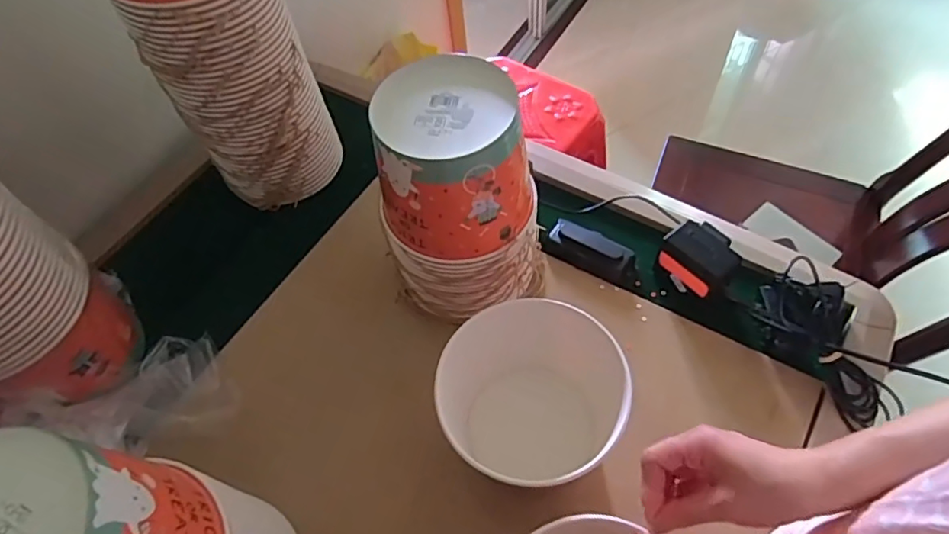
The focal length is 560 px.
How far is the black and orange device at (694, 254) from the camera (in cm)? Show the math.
Edges: (666, 234), (728, 284)
Actual size ≈ 9.0 cm
Size in pixels = √((728 − 666)² + (284 − 234)²) = 80 px
Distance = focal length × actual size / size in pixels = 560 × 9.0 / 80 = 63.0 cm
